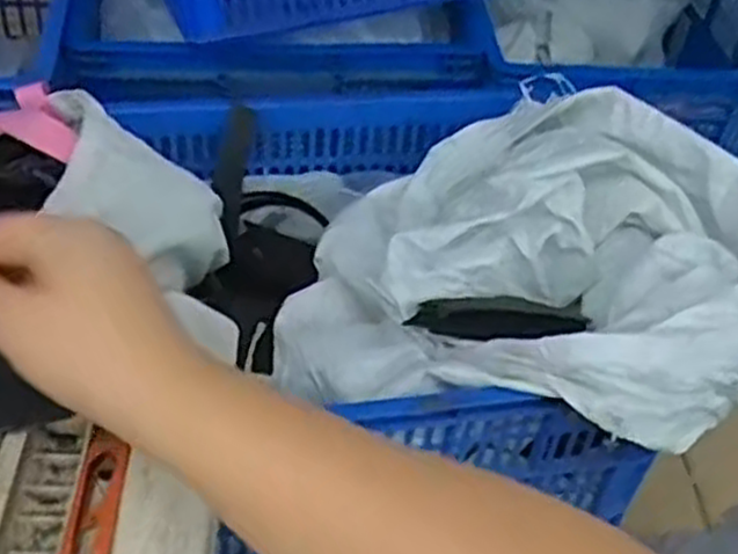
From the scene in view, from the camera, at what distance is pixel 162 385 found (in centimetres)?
33.6

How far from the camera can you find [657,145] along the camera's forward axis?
80.5cm

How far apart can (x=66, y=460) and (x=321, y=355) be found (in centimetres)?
27.9

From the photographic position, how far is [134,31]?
48.38 inches

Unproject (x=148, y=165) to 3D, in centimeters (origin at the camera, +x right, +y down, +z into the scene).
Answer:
(-17.4, -8.8, 71.0)

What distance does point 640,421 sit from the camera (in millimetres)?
649

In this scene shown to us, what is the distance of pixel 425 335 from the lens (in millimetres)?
743

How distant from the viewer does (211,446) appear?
0.33 meters

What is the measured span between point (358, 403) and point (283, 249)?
0.26 meters

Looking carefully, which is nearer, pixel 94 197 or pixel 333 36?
pixel 94 197

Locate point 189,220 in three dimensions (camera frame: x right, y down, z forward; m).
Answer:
(-0.150, -0.047, 0.748)

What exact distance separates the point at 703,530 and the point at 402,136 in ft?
2.30

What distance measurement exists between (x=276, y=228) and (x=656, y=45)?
87.5 centimetres

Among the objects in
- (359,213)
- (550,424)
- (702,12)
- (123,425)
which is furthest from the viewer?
(702,12)

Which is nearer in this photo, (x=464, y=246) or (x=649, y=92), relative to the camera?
(x=464, y=246)

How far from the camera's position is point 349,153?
3.089ft

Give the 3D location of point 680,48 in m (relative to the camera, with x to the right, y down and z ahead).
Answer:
(0.528, -0.388, 1.530)

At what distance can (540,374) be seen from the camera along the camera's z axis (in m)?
0.66

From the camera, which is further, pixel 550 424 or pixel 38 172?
pixel 550 424

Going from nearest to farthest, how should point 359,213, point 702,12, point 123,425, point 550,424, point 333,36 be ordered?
point 123,425 < point 550,424 < point 359,213 < point 333,36 < point 702,12

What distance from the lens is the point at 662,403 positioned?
652 mm

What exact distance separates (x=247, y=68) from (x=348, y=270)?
1.384 ft

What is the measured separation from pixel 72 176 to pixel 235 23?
504mm
